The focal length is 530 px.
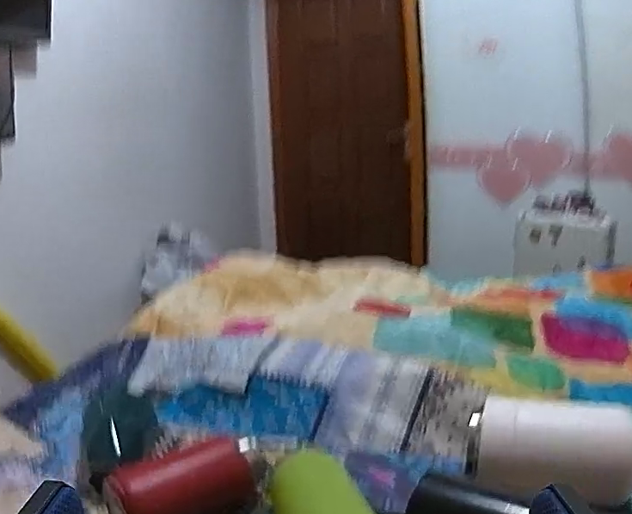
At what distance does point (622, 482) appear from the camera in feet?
1.053

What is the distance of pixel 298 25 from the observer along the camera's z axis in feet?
9.465

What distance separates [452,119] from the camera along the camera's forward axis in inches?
85.02

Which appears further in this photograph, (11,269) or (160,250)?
(160,250)

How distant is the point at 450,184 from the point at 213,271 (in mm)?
1415

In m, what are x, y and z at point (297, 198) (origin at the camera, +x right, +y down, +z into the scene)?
(-0.109, -0.342, 3.092)

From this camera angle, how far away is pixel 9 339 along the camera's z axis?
1.347 m

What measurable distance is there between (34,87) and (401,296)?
1.304 m

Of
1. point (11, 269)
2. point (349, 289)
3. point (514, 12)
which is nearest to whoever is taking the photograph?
point (349, 289)

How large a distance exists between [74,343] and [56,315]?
131 millimetres

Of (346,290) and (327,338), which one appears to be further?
(346,290)

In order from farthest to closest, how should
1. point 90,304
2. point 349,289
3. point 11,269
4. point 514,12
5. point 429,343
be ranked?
point 514,12 > point 90,304 > point 11,269 > point 349,289 > point 429,343

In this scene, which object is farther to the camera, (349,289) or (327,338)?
(349,289)

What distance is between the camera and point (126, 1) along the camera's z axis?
73.85 inches

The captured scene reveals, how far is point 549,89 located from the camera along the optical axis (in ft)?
6.528

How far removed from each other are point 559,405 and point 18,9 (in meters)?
1.628

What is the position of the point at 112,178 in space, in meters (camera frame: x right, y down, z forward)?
(-0.749, -0.309, 1.870)

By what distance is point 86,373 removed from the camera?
0.853m

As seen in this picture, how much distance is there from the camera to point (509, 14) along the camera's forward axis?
6.502ft

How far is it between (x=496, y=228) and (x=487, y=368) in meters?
1.584

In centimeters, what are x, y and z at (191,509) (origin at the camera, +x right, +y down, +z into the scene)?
(-9.1, 18.0, 34.7)

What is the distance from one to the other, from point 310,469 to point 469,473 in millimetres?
123

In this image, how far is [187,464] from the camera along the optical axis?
365 millimetres
